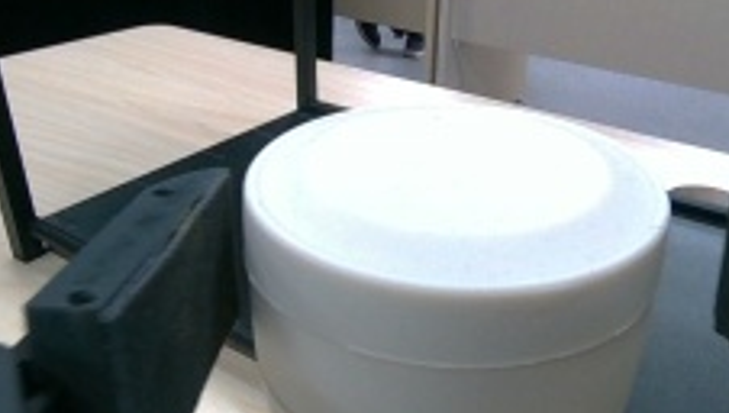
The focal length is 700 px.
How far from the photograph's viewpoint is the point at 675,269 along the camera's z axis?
35.8 cm

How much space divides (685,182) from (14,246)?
1.312ft

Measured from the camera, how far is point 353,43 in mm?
2598

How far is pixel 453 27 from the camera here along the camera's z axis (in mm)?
1699

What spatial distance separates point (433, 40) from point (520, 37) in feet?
0.73

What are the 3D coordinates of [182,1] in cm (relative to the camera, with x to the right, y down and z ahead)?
(-40.0, -45.5, 155.8)

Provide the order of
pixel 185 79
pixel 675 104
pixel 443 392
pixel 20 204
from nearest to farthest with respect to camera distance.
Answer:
pixel 443 392 < pixel 20 204 < pixel 185 79 < pixel 675 104

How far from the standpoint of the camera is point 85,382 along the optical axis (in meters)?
0.07

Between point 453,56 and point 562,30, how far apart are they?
1.021 feet

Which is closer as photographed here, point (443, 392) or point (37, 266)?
point (443, 392)

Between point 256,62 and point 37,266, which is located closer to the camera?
point 37,266

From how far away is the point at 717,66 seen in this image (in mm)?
1375

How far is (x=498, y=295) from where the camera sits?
74 millimetres

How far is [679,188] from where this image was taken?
0.44 meters

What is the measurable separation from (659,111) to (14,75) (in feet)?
6.05

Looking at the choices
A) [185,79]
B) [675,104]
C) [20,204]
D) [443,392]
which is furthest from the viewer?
[675,104]

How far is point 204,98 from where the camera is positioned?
58.4 centimetres

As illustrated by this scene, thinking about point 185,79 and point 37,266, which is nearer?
point 37,266

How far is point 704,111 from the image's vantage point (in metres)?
1.95

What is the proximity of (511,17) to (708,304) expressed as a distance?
1373 mm

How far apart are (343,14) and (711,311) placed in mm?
1615

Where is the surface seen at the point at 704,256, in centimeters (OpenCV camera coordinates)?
(18.3, 2.7, 36.7)

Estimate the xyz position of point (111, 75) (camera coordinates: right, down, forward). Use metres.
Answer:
(-0.221, -0.116, 0.627)
